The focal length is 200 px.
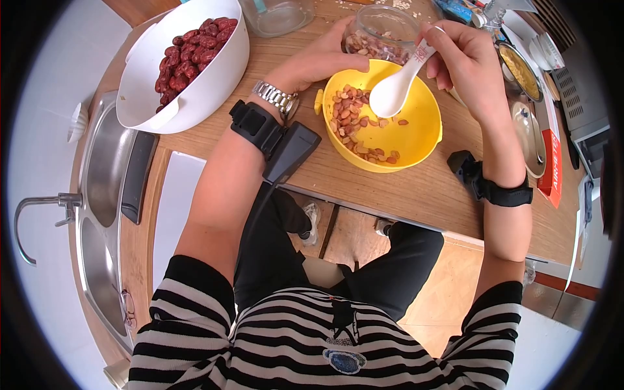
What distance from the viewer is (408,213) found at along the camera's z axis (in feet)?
0.734

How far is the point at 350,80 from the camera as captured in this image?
0.220 metres

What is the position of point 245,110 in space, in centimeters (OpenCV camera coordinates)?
(-6.7, -8.0, 18.4)

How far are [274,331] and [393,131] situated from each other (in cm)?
26.7

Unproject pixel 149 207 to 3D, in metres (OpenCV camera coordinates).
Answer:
(-0.274, 0.031, 0.256)

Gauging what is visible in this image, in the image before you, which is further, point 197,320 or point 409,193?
point 409,193

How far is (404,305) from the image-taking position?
410 millimetres

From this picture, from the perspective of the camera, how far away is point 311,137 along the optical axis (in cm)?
19.9

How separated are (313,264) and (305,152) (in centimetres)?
41.2

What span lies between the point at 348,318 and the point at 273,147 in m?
0.227

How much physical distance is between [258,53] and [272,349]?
0.390 meters

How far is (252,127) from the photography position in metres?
0.185

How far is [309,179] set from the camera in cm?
23.6

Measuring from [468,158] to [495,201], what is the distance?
0.195ft

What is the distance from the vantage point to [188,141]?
258 millimetres

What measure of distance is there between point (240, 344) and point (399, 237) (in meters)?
0.606

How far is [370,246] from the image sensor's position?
0.944 metres

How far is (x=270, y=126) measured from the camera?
0.196 metres

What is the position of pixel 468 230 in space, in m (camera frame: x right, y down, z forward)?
(0.222, 0.059, 0.214)
